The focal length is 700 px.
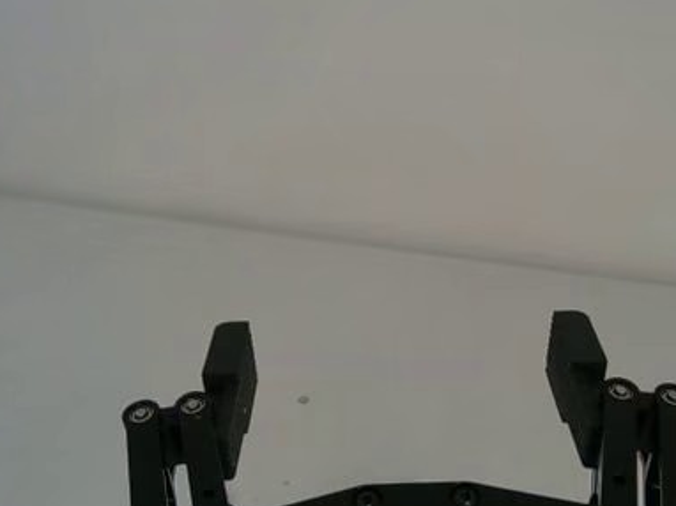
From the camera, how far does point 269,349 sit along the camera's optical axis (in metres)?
0.38

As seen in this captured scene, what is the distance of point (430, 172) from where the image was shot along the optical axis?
0.44 meters

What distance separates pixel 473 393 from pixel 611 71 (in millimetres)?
193

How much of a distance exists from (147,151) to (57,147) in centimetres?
7.2

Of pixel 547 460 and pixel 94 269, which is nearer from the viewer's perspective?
pixel 547 460

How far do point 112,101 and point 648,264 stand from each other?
1.214 feet

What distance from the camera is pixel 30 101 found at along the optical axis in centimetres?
49.6

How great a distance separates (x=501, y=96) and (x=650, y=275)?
0.499 feet

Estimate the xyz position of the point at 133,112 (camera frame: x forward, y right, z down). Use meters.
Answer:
(0.478, -0.138, -0.095)

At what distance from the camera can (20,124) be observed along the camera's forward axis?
19.99 inches

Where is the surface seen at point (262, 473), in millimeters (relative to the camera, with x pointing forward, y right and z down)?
(310, -33, 98)

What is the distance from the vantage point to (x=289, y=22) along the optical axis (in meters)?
0.41

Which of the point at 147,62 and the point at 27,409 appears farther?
the point at 147,62

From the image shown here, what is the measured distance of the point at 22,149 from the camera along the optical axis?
51.9cm

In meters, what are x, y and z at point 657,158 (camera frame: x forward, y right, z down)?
(0.396, 0.187, -0.055)

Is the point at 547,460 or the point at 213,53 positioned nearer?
the point at 547,460

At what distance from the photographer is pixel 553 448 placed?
1.056ft

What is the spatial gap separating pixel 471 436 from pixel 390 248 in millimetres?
172

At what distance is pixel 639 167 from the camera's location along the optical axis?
0.40 metres

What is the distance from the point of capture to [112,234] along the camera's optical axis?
1.588ft
